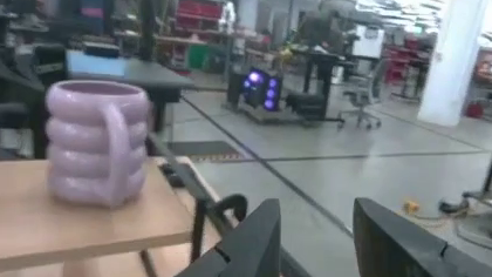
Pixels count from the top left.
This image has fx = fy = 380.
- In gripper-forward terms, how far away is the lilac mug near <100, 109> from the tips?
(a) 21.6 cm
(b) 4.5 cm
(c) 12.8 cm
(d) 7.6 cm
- (a) 21.6 cm
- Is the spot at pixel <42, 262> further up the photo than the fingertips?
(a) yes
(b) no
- (b) no
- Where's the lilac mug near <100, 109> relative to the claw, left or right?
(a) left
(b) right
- (a) left
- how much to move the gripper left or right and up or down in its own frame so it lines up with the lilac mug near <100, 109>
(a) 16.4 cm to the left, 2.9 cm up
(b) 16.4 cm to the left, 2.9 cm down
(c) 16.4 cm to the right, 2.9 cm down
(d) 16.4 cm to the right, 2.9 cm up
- (b) 16.4 cm to the left, 2.9 cm down
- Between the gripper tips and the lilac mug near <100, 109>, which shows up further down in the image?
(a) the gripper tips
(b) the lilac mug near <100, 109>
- (a) the gripper tips
